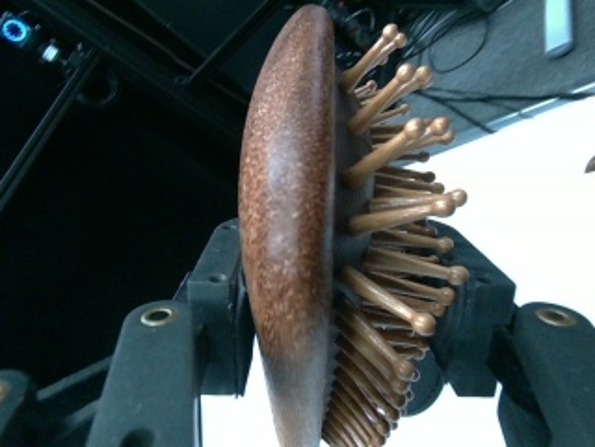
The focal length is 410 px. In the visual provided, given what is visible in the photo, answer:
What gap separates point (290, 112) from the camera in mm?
65

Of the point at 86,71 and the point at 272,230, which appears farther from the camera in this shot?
the point at 86,71

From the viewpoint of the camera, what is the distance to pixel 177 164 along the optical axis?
5.261ft

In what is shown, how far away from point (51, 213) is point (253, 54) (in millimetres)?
886

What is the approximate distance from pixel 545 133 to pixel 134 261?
132.7 cm

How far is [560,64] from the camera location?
3.770 feet

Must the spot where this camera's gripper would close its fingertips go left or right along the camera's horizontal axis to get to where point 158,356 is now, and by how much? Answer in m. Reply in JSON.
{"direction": "left", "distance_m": 0.030}

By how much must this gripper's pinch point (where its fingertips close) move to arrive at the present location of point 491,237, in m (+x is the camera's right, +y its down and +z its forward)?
(0.162, 0.006, 0.241)

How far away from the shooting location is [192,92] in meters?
1.494

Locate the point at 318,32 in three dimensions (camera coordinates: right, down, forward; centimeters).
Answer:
(0.4, -3.4, 7.1)

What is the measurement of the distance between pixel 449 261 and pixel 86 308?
1.396 metres

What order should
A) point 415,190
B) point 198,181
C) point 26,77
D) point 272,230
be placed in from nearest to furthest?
point 272,230 → point 415,190 → point 26,77 → point 198,181

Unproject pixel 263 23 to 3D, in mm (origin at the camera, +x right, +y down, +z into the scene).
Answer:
(-97, -568, 1143)

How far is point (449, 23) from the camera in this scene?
1.632 metres

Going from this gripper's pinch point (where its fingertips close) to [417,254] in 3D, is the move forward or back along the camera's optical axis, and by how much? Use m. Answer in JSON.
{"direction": "back", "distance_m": 0.024}

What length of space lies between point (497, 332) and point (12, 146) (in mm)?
1450

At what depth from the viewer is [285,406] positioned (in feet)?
0.247

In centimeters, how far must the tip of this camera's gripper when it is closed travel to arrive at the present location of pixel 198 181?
161.5

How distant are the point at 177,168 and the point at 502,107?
1.175m

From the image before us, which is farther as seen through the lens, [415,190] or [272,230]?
[415,190]

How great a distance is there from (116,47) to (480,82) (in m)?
1.229

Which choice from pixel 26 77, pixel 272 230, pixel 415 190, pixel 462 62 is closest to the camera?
pixel 272 230

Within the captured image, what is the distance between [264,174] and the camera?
2.52 inches

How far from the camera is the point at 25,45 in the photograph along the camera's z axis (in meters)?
1.261

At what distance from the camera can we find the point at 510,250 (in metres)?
0.336

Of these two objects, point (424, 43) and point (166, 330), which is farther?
point (424, 43)

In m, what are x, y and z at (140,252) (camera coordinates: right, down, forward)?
(-0.558, 0.103, 1.436)
